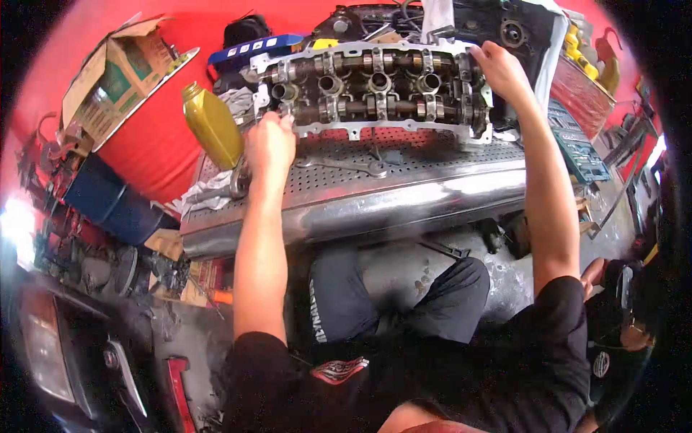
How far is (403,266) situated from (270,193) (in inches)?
30.10

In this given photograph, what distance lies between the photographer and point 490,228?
0.859 metres

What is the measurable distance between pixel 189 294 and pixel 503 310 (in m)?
1.399

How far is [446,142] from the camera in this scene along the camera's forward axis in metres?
0.446

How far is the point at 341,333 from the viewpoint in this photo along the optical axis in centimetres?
52.5

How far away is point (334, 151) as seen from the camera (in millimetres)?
466

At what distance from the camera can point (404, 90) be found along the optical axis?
34.5cm

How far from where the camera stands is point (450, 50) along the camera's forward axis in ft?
0.860

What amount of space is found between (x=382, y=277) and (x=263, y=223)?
0.731 metres

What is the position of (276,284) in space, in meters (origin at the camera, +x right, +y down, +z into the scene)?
(-0.092, 0.093, 0.325)

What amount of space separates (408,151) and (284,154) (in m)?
0.267

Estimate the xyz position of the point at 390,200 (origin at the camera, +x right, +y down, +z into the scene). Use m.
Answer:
(0.100, -0.043, 0.397)

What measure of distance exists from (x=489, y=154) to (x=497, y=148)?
1.86 inches

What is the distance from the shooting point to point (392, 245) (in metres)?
0.911

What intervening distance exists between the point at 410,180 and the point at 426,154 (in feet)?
0.301

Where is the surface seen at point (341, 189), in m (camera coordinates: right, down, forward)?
(0.010, -0.063, 0.405)

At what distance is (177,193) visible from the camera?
0.650m

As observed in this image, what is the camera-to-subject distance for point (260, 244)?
1.022 ft
